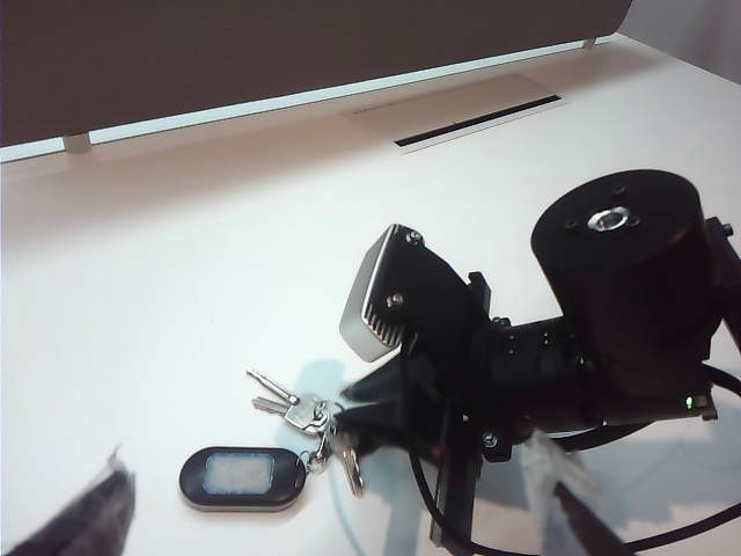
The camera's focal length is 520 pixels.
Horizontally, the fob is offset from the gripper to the left.
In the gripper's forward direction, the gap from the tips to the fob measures 0.136 m.
